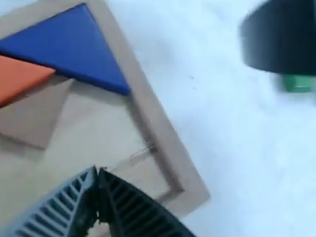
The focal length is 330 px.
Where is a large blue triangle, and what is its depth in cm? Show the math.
Position in the image: (67, 45)
Opposite edges: (58, 73), (81, 4)
Size in the image = sqrt((81 - 58)^2 + (73 - 4)^2) = 73 px
Physical size ≈ 3.5 cm
Distance from the camera = focal length * physical size / size in the image = 330 * 3.5 / 73 = 15.8 cm
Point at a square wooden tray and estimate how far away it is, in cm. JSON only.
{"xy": [152, 114], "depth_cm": 15.6}
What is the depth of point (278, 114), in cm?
17.7
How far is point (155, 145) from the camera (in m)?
0.159
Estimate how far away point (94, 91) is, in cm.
15.8
